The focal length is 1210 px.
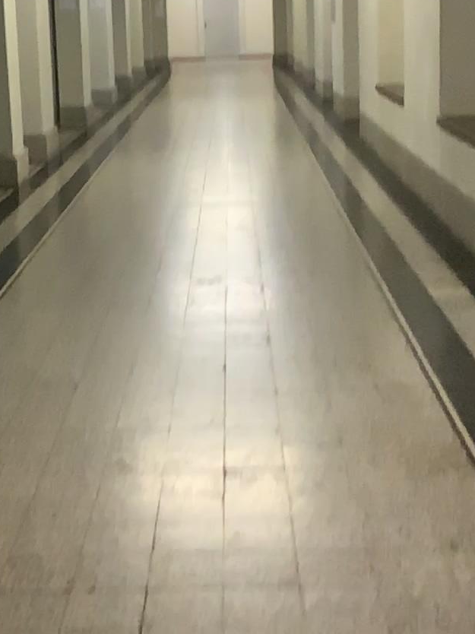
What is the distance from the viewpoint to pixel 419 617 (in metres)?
3.10

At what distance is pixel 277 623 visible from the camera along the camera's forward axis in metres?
3.08

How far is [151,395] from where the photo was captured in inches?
186

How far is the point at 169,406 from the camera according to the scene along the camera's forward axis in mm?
4611

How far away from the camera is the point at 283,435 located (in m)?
4.33

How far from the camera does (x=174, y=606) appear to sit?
3.17 m

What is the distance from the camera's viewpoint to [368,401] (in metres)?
4.65
